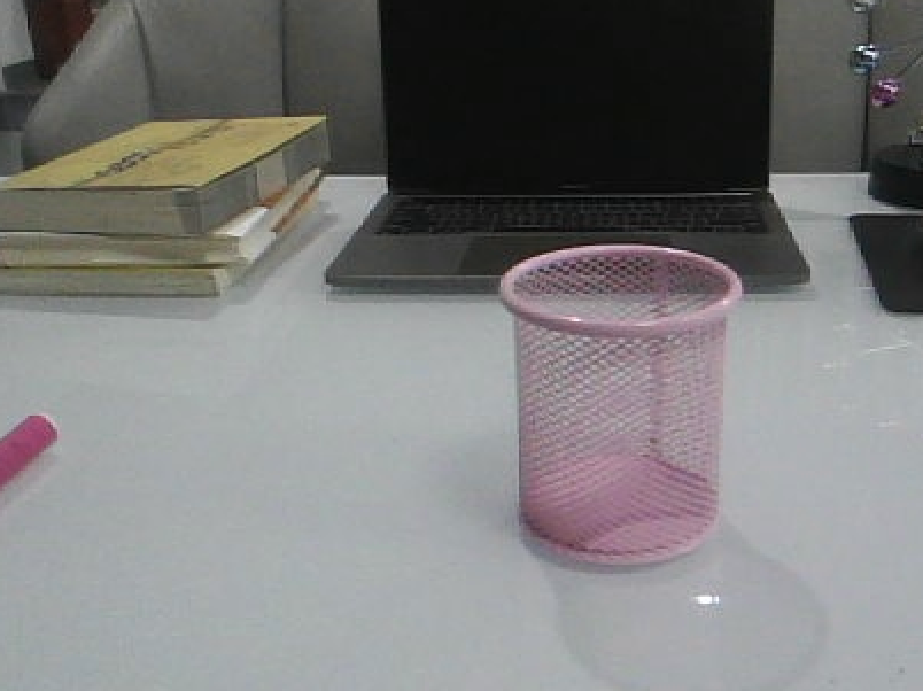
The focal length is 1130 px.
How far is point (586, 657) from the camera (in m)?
0.377
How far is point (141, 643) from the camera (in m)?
0.384
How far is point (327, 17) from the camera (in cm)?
123.9
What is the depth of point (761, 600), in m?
0.405
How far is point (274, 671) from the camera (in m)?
0.372
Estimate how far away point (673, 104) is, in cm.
86.9
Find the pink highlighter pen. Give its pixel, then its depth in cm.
(40, 432), 49.7 cm
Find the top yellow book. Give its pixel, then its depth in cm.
(180, 182), 68.7 cm
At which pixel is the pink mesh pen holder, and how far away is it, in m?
(623, 350), 0.385 m
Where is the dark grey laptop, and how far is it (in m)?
(552, 81), 0.869 m
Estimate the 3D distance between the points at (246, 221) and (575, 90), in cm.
28.0
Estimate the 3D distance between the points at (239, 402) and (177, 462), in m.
0.062
